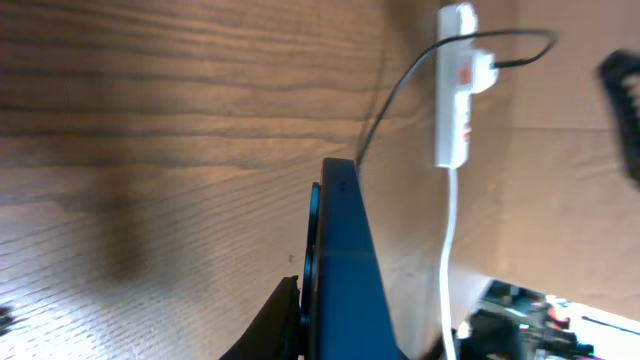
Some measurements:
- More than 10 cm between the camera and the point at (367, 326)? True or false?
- false
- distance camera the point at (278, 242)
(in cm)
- roughly 24.8 cm
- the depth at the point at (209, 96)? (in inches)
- roughly 7.5 in
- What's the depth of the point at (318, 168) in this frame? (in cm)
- roughly 27.1 cm
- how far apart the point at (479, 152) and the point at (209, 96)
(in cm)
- roughly 54.7 cm
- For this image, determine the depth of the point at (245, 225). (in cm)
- roughly 22.2 cm
